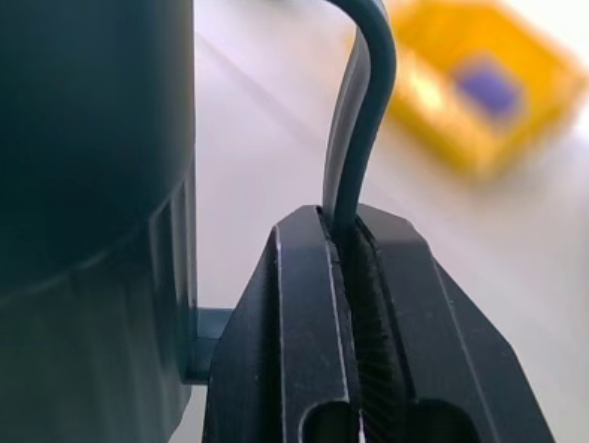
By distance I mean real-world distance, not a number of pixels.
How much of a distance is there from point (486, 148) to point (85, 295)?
0.33m

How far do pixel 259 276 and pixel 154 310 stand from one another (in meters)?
0.02

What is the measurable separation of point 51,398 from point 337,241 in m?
0.04

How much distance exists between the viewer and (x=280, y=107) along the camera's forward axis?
13.61 inches

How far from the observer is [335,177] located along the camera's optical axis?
8.2 centimetres

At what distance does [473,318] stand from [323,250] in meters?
0.02

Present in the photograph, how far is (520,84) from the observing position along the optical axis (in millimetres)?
457

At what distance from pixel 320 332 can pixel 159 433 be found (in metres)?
0.05

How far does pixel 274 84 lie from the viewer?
361 millimetres

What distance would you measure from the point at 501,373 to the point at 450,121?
307 millimetres

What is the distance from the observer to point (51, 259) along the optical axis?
6.7cm

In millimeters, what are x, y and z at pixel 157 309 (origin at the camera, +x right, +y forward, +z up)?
(-20, 84, -13)

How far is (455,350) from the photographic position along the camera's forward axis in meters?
0.06

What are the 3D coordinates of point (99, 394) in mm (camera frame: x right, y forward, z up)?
(-28, 83, -25)

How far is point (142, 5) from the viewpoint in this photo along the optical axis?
0.06 m

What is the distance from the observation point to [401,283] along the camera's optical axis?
0.07 meters

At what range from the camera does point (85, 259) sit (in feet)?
0.23

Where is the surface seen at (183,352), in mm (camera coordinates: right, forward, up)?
(-19, 98, -22)
